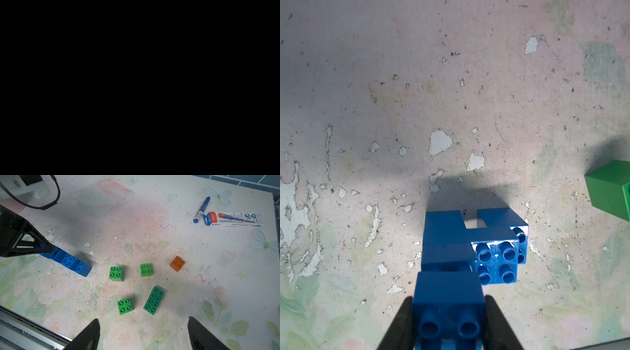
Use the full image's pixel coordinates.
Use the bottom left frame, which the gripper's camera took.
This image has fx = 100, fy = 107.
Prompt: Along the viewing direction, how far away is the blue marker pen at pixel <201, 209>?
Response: 0.353 m or so.

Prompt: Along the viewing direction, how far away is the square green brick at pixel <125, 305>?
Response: 0.243 m or so.

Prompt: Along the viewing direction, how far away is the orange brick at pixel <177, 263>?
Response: 0.293 m or so.

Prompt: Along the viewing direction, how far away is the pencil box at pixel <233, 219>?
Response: 0.346 m or so.

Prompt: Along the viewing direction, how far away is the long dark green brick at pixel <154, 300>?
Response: 0.263 m or so.

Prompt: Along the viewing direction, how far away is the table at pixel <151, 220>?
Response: 0.369 m or so.

